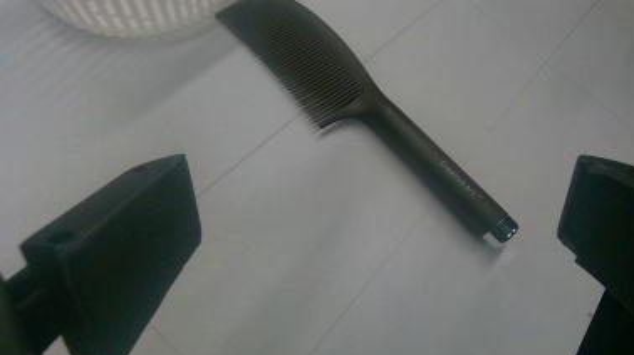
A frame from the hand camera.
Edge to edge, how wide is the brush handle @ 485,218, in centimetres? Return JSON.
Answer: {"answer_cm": 1.8}
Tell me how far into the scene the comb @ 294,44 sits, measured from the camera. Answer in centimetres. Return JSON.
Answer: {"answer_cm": 22.5}
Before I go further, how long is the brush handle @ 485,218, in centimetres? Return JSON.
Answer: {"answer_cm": 10.6}
